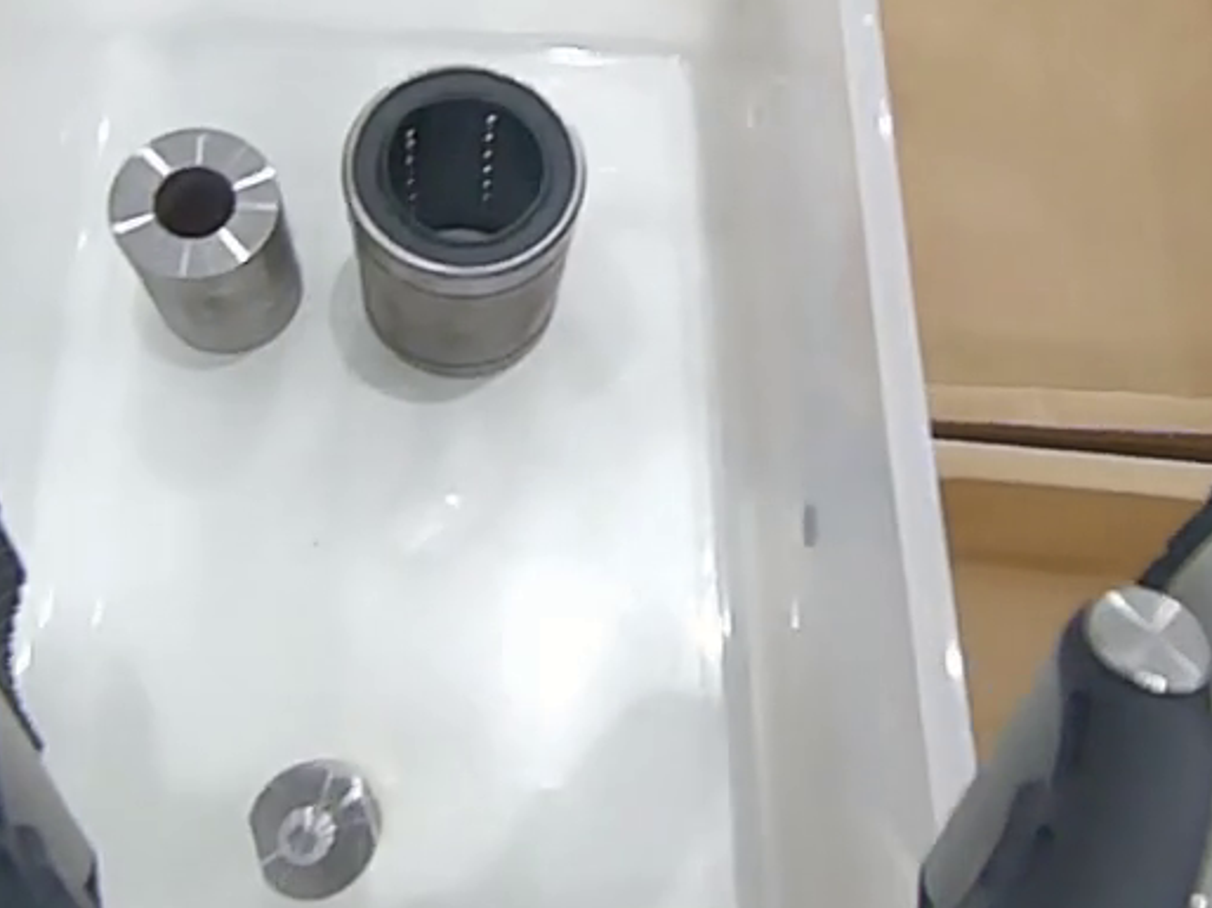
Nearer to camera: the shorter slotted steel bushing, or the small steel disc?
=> the small steel disc
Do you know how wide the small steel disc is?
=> 2.3 cm
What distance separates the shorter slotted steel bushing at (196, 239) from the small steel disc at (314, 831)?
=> 12.6 cm
